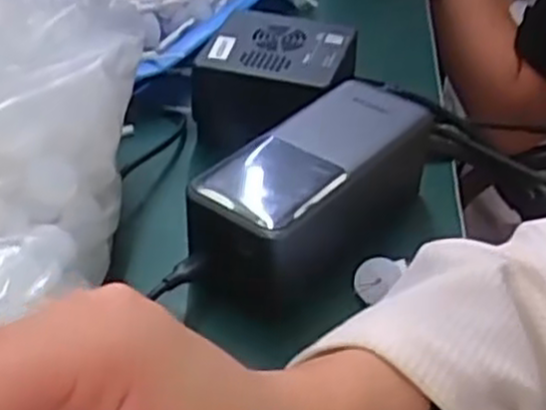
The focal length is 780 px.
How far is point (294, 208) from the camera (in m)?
0.34
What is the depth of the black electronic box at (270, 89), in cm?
44.4
